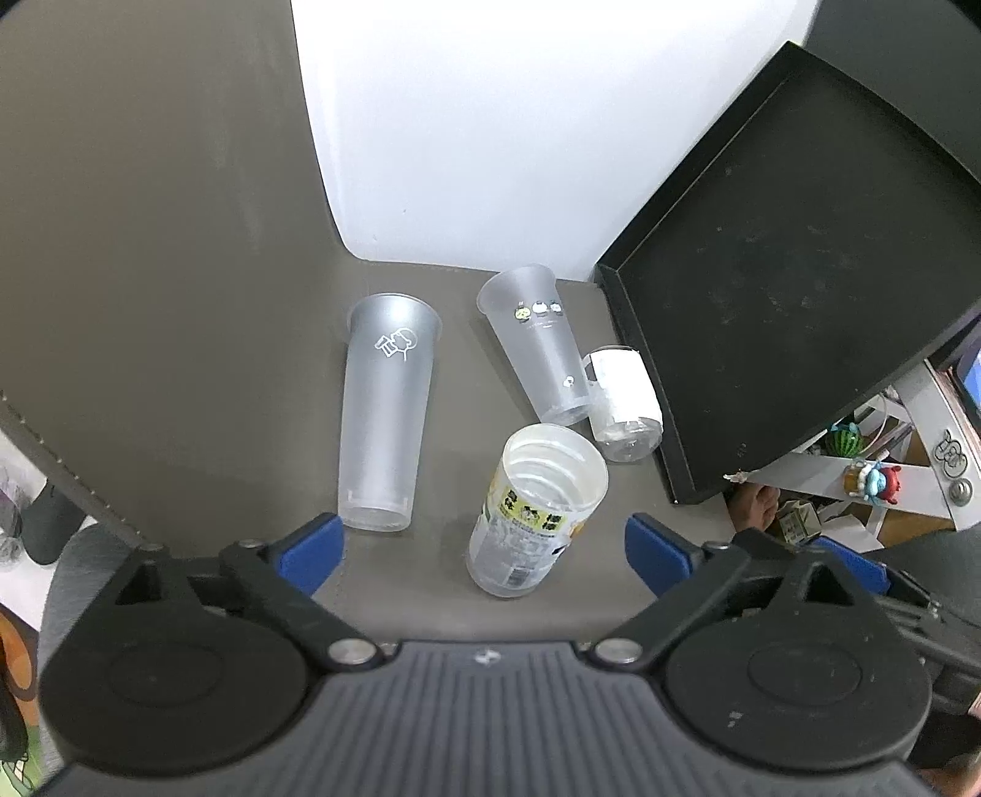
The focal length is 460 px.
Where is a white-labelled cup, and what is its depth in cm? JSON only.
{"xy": [623, 402], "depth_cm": 40.9}
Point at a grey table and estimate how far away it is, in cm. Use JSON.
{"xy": [184, 274], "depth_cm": 18.8}
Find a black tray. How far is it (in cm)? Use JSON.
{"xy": [796, 274], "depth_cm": 35.6}
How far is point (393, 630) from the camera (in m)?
0.298
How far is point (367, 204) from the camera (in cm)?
49.9
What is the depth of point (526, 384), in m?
0.435
